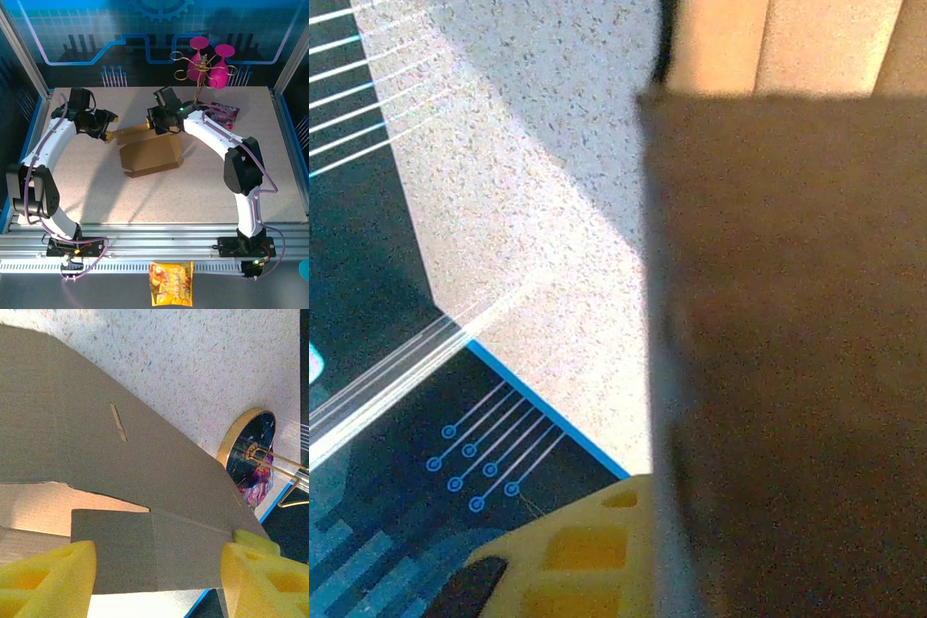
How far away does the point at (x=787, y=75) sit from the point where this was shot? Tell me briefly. 175mm, roughly.
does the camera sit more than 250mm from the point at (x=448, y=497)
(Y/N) Y.
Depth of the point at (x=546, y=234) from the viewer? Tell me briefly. About 370mm from the camera.
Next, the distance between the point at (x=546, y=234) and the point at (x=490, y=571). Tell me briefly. Roughly 321mm.
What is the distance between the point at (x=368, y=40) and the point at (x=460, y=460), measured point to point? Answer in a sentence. The distance is about 469mm.
